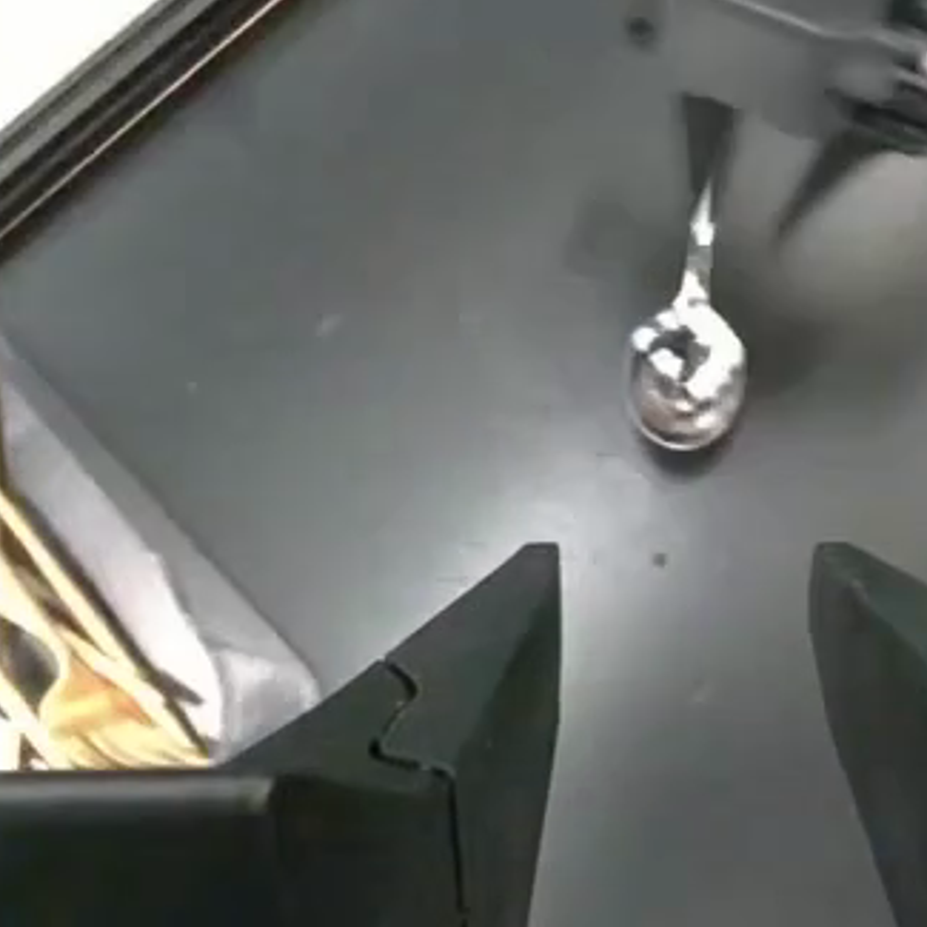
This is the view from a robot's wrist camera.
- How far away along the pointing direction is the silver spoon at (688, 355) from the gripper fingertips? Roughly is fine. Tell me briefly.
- Something like 0.23 m.
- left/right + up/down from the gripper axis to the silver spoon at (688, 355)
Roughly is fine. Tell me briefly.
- You'd move 0.02 m right and 0.04 m down.
